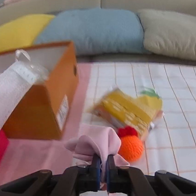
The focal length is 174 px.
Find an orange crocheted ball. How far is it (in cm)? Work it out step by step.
Position in the image: (131, 147)
Edge pixels: (129, 126), (131, 163)
Apparent size = √((131 − 129)² + (163 − 126)²) = 37 px
Physical size ≈ 5.5 cm
Depth = focal length × physical size ÷ apparent size = 174 × 5.5 ÷ 37 = 25.9 cm
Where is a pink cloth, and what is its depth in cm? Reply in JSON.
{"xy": [97, 145], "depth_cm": 13.7}
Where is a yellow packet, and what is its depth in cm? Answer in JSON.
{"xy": [127, 110], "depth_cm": 29.8}
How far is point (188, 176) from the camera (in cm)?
23.5
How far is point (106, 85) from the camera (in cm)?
43.4
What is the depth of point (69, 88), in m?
0.36
